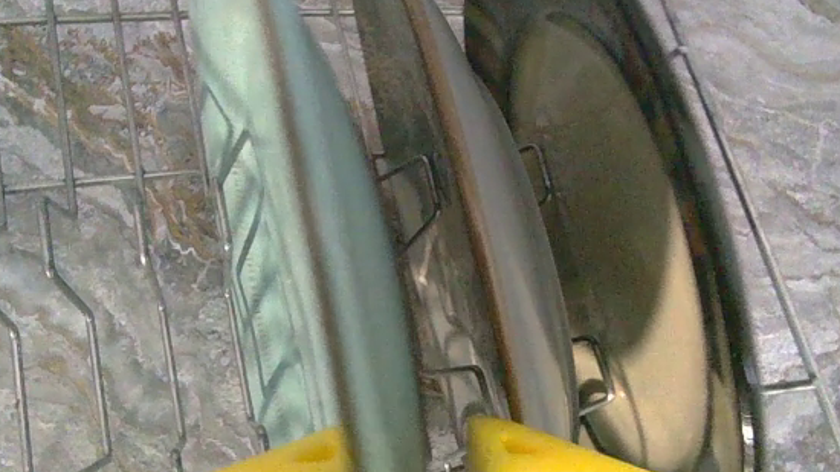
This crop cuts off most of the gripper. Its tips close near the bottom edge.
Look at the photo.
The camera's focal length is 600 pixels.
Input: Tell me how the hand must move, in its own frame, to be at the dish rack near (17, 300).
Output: Left 16.2 cm, down 5.9 cm, forward 13.5 cm.
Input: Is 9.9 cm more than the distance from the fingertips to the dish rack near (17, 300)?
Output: No.
